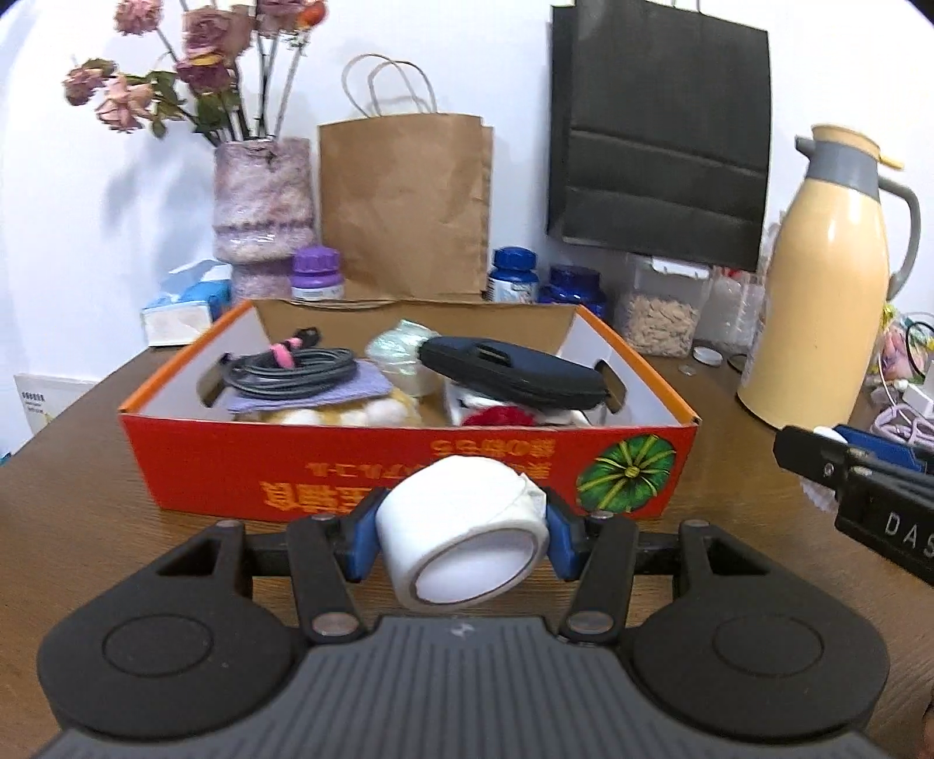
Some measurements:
The white paper cup located at (x=462, y=514) less wide than 2 centimeters? Write 1 for yes and 0 for no. 0
How far is the orange cardboard box located at (x=351, y=473) from where the picture was taken in centimeters? Round it. Tell me briefly. Roughly 21 centimeters.
Which of the vase located at (x=263, y=199) or the white paper cup located at (x=462, y=514) is the shorter distance from the camera? Tell me briefly. The white paper cup is in front.
